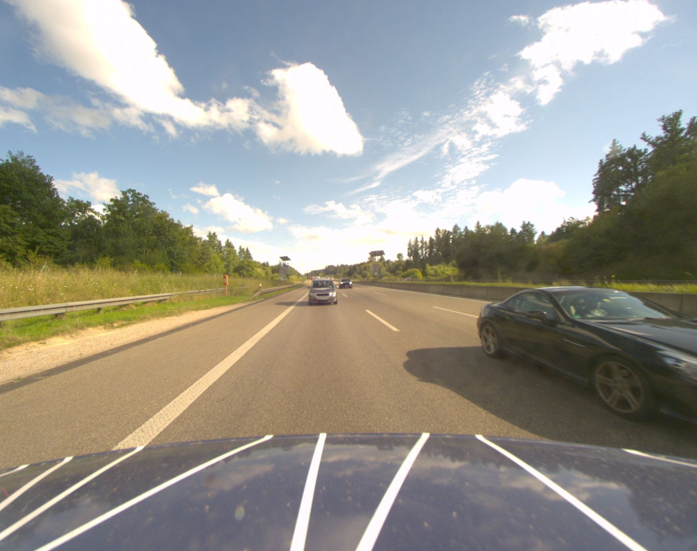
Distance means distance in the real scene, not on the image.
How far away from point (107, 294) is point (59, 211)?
30942 mm

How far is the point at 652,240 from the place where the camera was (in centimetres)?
3762

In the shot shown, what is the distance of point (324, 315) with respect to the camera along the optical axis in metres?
13.8

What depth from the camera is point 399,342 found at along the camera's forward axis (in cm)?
785

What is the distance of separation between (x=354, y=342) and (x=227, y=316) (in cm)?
854

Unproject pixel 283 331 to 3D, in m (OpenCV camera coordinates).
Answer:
(-2.24, 1.86, 9.89)

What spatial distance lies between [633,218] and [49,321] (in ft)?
168

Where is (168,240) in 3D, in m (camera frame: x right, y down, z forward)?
(-46.16, -8.90, 73.62)

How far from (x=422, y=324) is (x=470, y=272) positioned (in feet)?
210

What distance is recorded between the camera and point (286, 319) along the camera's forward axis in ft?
42.0

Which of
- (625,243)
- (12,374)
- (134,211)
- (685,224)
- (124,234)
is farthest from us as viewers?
(134,211)

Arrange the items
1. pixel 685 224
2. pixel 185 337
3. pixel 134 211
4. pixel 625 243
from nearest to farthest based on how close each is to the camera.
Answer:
pixel 185 337
pixel 685 224
pixel 625 243
pixel 134 211

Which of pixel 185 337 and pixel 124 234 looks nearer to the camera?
pixel 185 337

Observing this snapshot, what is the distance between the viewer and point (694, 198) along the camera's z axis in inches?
1127

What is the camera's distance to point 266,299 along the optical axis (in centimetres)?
2682

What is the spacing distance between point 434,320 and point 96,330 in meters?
11.5

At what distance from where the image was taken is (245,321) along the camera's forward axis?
12457mm

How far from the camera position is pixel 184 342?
820 cm

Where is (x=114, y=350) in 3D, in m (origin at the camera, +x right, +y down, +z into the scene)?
(-6.07, 1.93, 7.28)

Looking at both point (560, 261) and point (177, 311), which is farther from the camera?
point (560, 261)

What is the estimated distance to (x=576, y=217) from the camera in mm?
77961

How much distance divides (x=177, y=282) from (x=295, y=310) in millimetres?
15655

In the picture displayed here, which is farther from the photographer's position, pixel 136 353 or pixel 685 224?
pixel 685 224
